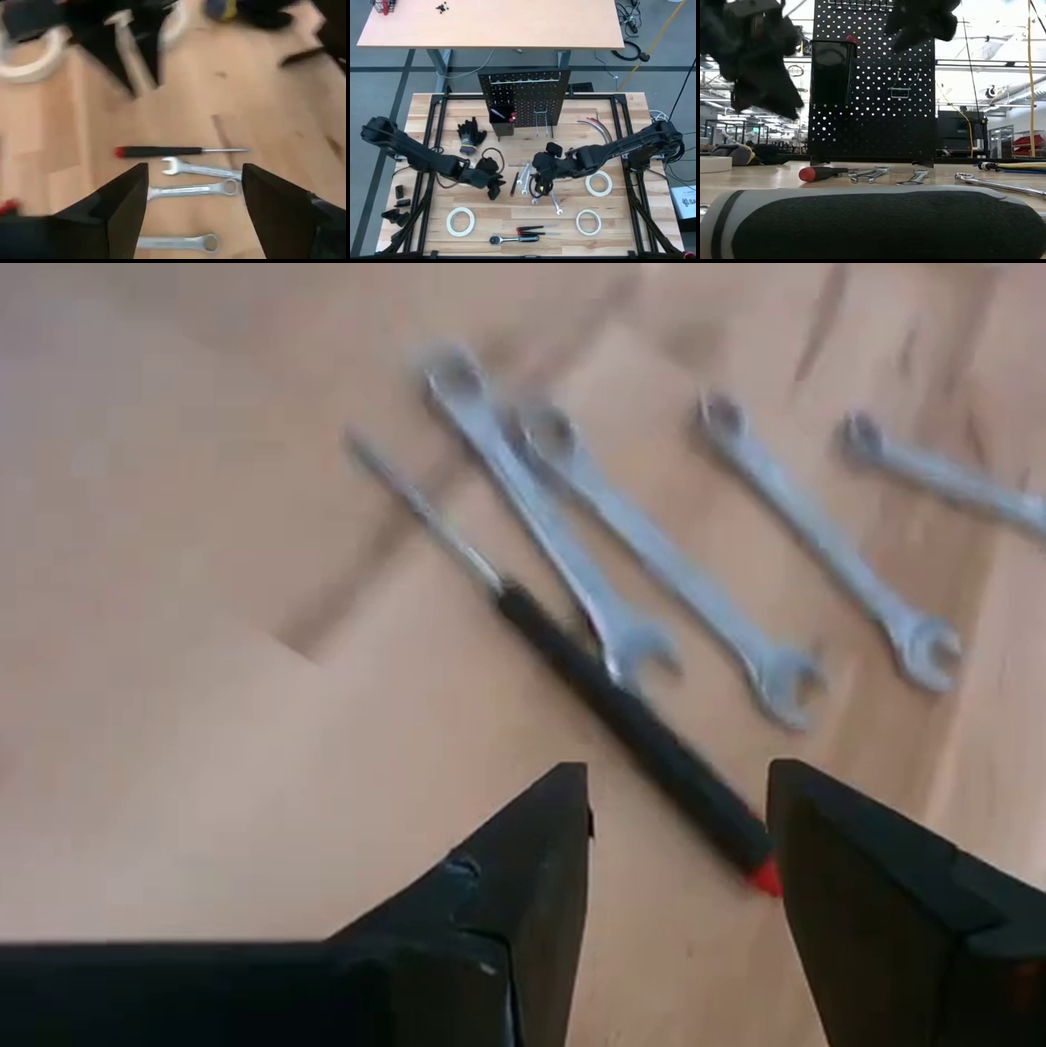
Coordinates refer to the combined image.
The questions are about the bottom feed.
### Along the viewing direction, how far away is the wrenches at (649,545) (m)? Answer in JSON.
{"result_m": 0.219}

